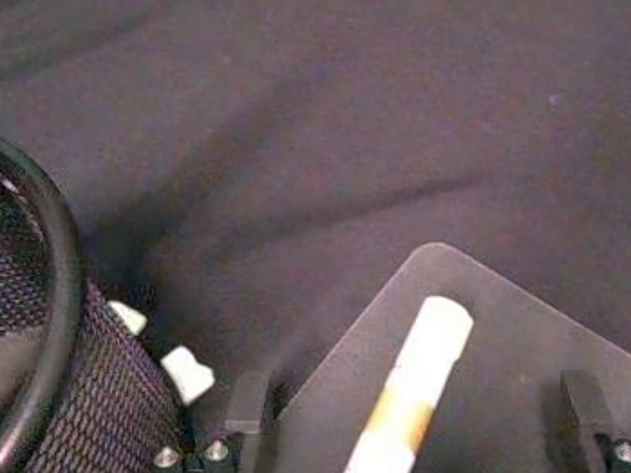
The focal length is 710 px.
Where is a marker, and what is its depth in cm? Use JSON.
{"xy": [391, 421], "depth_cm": 18.6}
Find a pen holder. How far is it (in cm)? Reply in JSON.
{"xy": [49, 333], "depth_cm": 10.9}
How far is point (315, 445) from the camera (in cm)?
19.0
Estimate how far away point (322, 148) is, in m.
0.252
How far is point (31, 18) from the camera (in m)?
0.290
